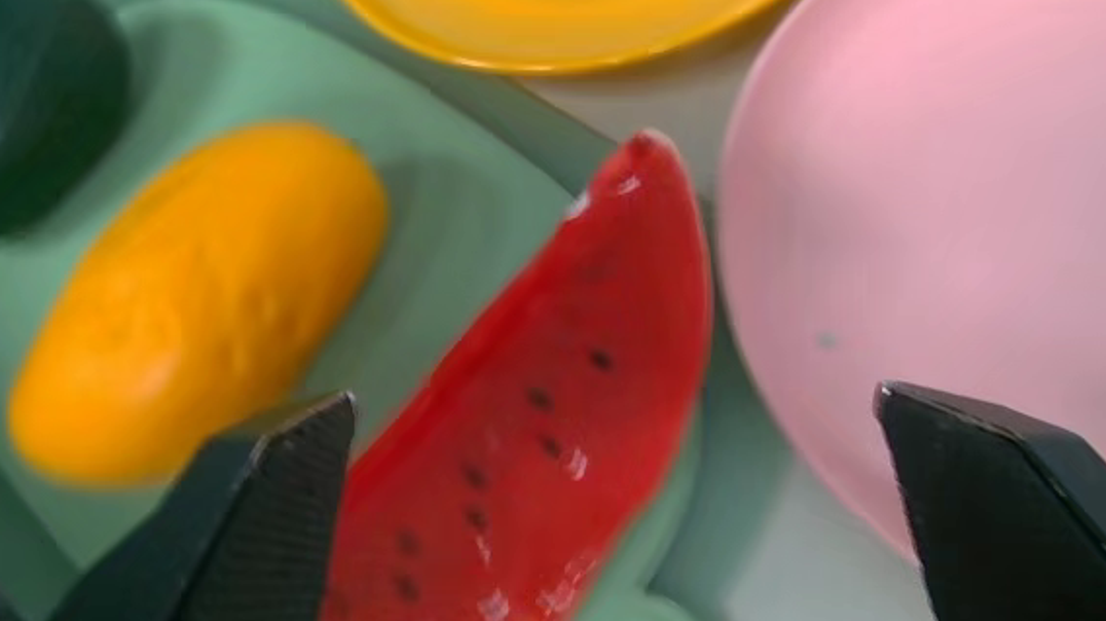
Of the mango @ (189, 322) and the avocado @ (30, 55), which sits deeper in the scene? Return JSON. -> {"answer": "avocado"}
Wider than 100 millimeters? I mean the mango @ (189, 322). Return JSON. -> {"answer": false}
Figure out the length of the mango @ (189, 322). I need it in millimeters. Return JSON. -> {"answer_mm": 102}
